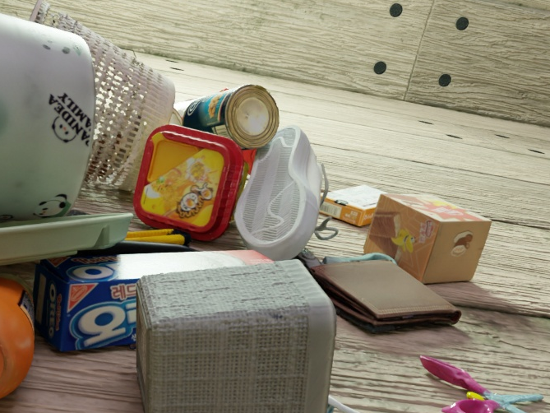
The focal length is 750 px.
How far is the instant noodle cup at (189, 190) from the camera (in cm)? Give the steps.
Edge pixels: (219, 135), (193, 239)
Real size ≈ 12.3 cm
Size in pixels = √((219 − 193)² + (239 − 135)²) = 107 px
Distance from the camera = focal length × real size / size in pixels = 750 × 12.3 / 107 = 86.2 cm
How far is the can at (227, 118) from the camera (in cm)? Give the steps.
Edge pixels: (182, 125), (276, 103)
Real size ≈ 11.6 cm
Size in pixels = √((276 − 182)² + (125 − 103)²) = 97 px
Distance from the camera = focal length × real size / size in pixels = 750 × 11.6 / 97 = 89.7 cm
